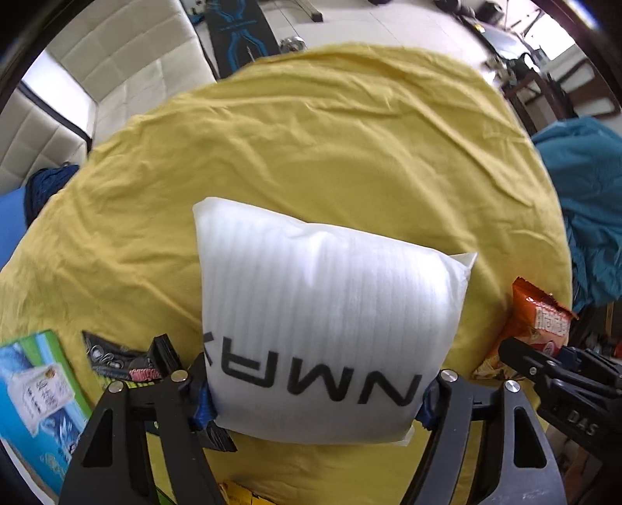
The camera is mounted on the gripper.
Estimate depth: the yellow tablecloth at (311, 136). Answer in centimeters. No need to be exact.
11 centimeters.
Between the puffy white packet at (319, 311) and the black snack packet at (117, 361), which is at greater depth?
The black snack packet lies farther out.
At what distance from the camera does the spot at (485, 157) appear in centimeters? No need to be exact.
Roughly 12 centimeters from the viewpoint.
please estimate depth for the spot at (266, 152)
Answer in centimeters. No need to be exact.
That's 11 centimeters.
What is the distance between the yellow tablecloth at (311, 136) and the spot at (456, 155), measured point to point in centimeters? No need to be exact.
About 9 centimeters.
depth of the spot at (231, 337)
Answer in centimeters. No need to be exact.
It's roughly 7 centimeters from the lens.
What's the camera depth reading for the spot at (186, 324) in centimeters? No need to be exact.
That's 12 centimeters.
